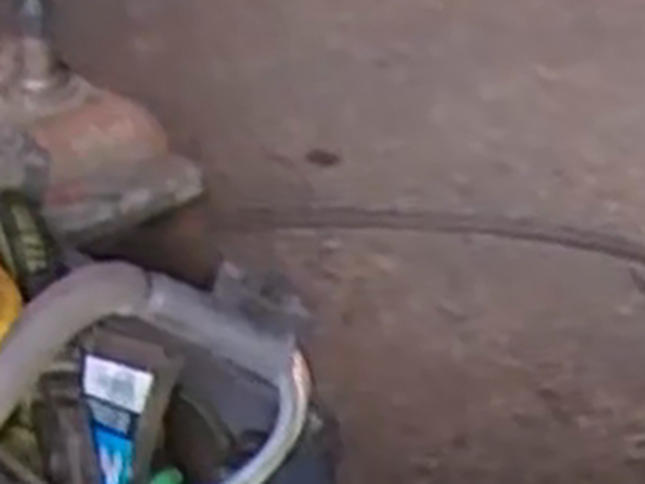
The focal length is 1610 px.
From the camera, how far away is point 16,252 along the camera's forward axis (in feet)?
1.987

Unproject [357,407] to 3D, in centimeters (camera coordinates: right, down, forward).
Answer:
(2.5, 11.6, 112.8)

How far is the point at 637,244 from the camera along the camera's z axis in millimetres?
1331

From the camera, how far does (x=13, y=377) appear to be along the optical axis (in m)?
0.273

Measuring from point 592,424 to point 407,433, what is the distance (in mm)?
135

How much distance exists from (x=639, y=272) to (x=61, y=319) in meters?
1.059

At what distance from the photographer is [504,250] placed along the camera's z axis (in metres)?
1.312

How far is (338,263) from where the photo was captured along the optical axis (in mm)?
1302

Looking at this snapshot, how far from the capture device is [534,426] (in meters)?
1.132

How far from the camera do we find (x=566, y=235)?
52.77 inches

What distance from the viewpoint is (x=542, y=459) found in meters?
1.107

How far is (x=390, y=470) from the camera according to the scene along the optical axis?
3.573 ft

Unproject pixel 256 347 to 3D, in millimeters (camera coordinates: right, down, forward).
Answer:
(-12, 20, 298)

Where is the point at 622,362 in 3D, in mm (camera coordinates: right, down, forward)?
(226, 91, 1203)
